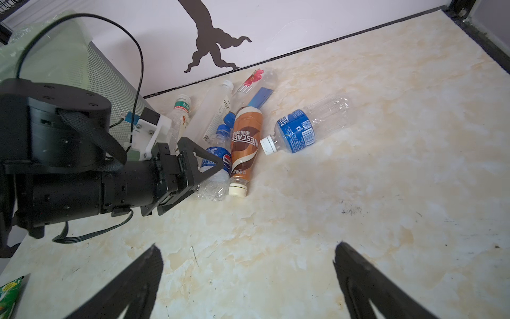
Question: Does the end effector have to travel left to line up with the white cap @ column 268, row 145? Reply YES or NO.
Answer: NO.

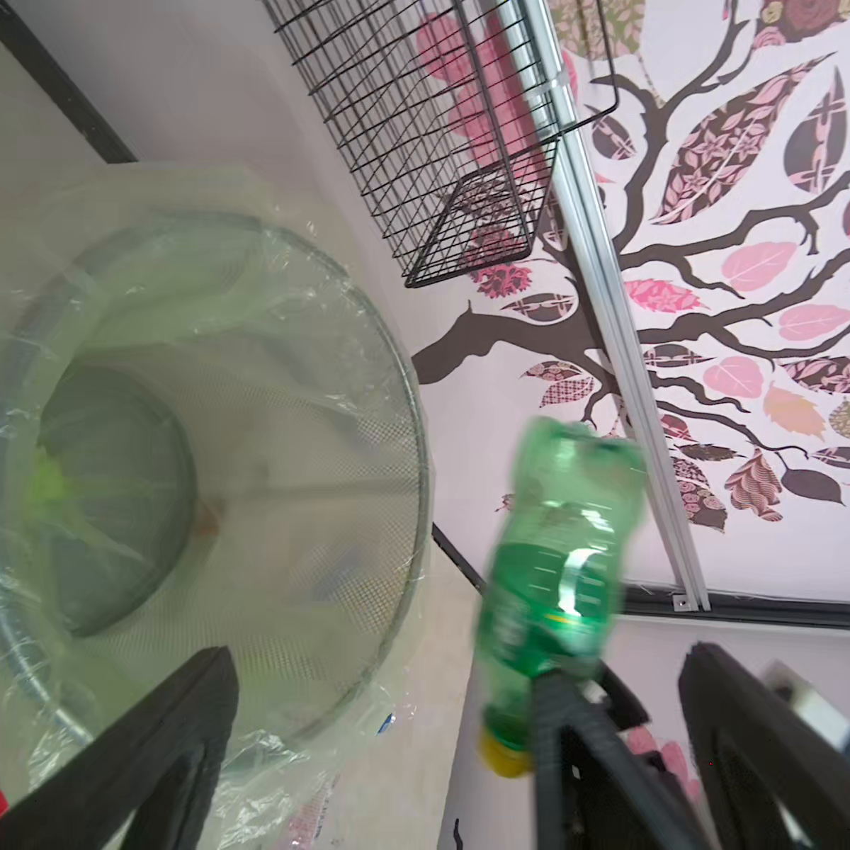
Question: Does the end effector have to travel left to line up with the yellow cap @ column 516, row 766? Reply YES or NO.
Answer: NO.

